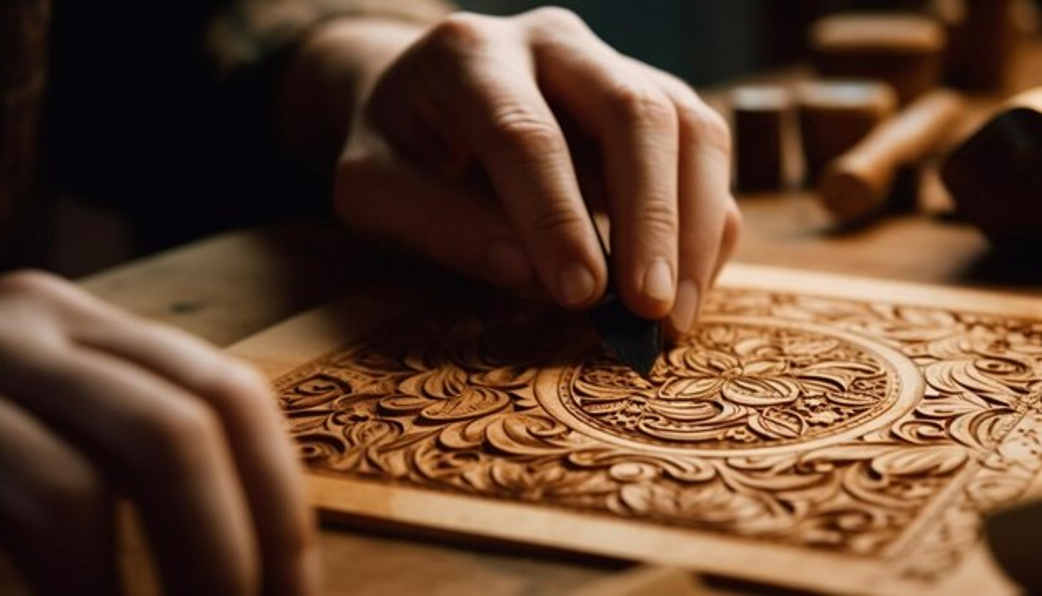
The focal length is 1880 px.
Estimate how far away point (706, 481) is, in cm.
55.6
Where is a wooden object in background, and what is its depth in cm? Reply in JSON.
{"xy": [886, 155], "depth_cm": 82.4}
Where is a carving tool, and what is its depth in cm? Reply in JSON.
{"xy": [625, 325], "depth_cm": 64.8}
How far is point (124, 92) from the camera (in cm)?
94.1
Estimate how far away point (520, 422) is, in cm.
59.8
